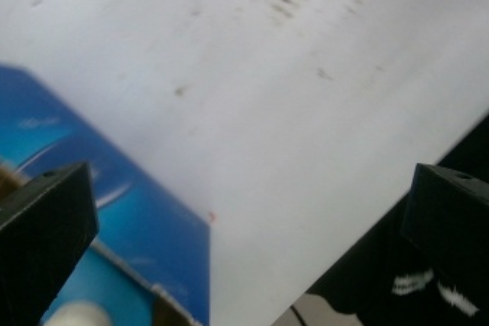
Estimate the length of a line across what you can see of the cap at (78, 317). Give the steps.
Physical size ~ 2.7 cm
Edges: (51, 317), (108, 317)
Size in the image = 108 - 51 = 57 px
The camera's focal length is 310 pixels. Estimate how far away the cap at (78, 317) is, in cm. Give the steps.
Depth = focal length * physical size / size in the image = 310 * 2.7 / 57 = 14.7 cm
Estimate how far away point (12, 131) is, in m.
0.190
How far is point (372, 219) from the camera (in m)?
0.346
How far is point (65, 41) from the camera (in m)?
0.298
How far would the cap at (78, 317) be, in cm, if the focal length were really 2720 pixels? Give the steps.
Depth = focal length * physical size / size in the image = 2720 * 2.7 / 57 = 128.8 cm
